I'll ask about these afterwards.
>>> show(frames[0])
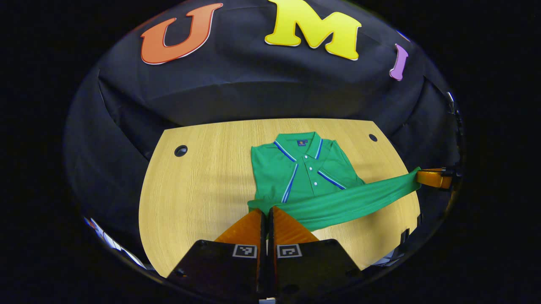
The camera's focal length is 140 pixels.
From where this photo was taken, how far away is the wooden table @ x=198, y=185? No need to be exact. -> About 327 mm
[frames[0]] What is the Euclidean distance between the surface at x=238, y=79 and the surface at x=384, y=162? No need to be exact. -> About 650 mm
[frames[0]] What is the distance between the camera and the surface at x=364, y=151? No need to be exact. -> About 440 mm
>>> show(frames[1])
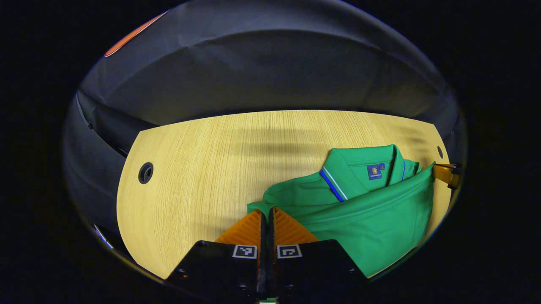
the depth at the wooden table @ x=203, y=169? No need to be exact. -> About 185 mm
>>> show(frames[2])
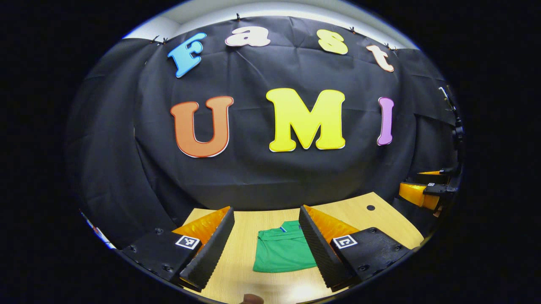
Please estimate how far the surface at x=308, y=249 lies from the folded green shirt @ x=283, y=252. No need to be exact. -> About 88 mm
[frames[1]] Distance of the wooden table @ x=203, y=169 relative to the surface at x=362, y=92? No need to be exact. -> About 319 mm
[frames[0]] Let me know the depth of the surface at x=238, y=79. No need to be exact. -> About 352 mm
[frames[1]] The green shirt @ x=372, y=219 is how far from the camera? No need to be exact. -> About 126 mm
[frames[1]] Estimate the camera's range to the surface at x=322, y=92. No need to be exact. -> About 199 mm
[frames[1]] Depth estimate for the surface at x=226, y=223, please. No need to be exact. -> About 142 mm
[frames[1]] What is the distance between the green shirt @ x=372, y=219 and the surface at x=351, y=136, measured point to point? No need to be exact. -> About 158 mm
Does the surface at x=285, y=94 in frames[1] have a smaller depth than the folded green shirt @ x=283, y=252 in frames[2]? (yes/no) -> Yes
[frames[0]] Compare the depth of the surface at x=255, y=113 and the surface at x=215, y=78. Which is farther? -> The surface at x=255, y=113
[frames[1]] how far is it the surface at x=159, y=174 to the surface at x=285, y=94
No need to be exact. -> About 277 mm
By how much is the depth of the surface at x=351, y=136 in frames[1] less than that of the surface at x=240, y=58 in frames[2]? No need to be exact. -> 230 mm
